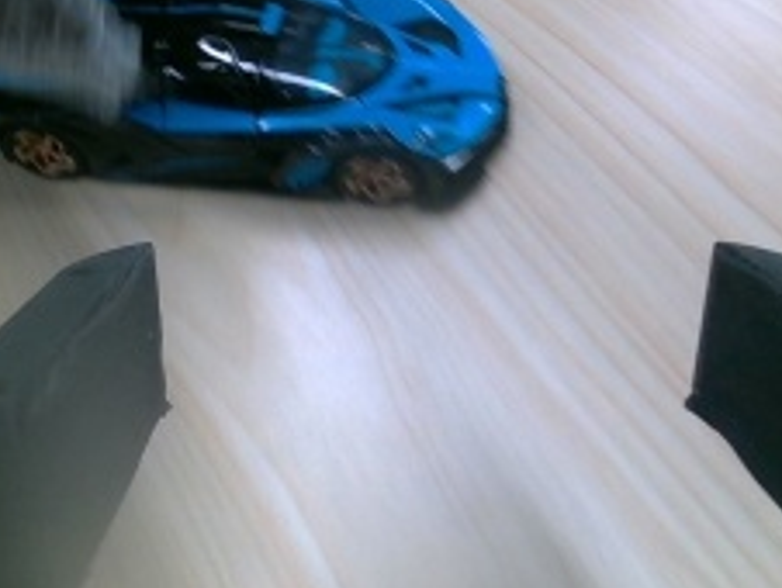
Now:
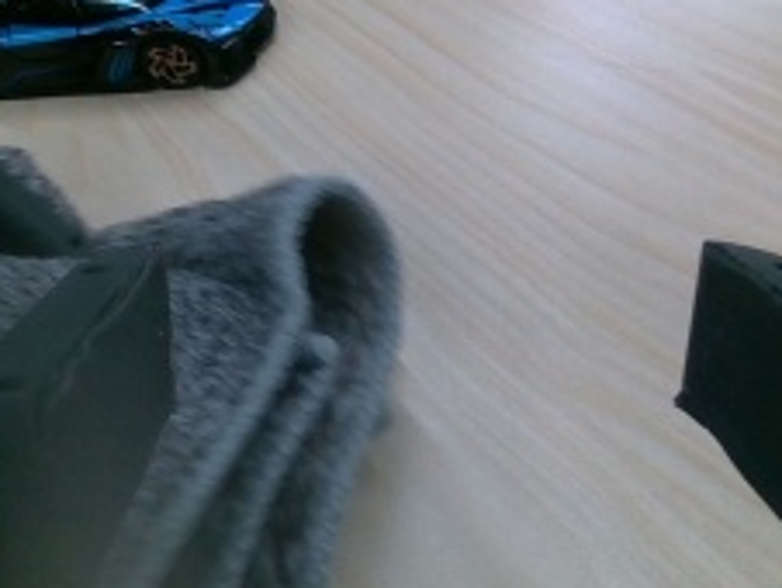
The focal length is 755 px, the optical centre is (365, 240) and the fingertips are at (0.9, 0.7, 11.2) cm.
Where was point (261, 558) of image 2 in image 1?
out of view
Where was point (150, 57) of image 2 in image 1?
[349, 166]
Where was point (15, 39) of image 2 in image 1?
[172, 123]
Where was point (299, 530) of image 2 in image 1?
out of view
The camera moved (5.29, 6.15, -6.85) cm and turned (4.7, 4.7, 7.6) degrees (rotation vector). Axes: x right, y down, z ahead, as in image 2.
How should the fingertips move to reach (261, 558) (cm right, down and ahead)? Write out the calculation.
Match in image 1: out of view, so can't triangulate
Depth ~ 14.7 cm
Right of the camera = (x - centre x) * depth / focal length = (261 - 365) * 14.7 / 755 = -2.0 cm
Down from the camera = (y - centre y) * depth / focal length = (558 - 240) * 14.7 / 755 = 6.2 cm
From the fingertips = (right, down, depth) - fingertips = (-2.0, 6.2, 14.7) - (0.9, 0.7, 11.2) = (-2.9, 5.5, 3.5) cm
Between the fingers? no
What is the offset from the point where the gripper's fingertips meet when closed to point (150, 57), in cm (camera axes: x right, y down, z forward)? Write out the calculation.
Match in image 1: (349, 166)
Lens distortion: small
Corrected for the turn = (349, 166) rotated by (-4.7, -4.7, -7.6) degrees = (282, 235)
Shift in y = 235 - 57 = 178 px
Pixels from centre = 235 - 240 = -5 px
Depth = (focal length * move down - pixels from centre * move ahead) / shift = (755 * 6.15 - (-5) * (-6.85)) / 178 = (4643.25 - 34.25) / 178 = 4609 / 178 = 25.9 cm
Right of the camera = (x - centre x) * depth / focal length = (150 - 365) * 25.9 / 755 = -7.4 cm
Down from the camera = (y - centre y) * depth / focal length = (57 - 240) * 25.9 / 755 = -6.3 cm
From the fingertips = (right, down, depth) - fingertips = (-7.4, -6.3, 25.9) - (0.9, 0.7, 11.2) = (-8.3, -7.0, 14.7) cm
Between the fingers? no
